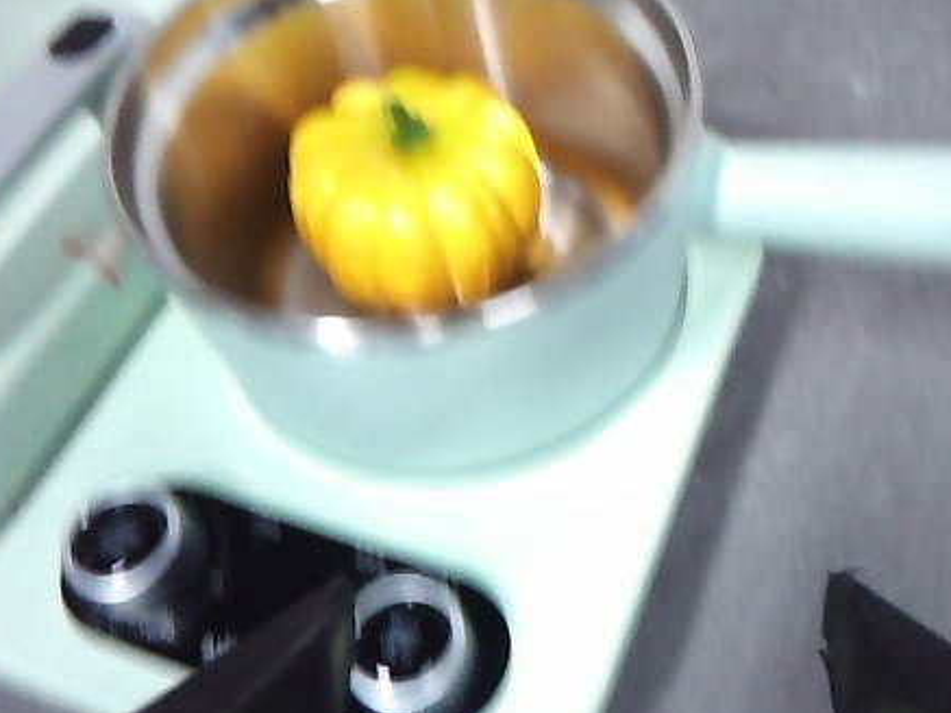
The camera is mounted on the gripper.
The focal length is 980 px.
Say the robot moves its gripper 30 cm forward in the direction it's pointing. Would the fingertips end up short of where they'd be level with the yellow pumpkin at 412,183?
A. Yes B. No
B
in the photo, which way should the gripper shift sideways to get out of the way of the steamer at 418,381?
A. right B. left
A
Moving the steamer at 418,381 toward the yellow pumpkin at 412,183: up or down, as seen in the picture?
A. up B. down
A
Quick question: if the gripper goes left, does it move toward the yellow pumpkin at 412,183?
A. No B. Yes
B
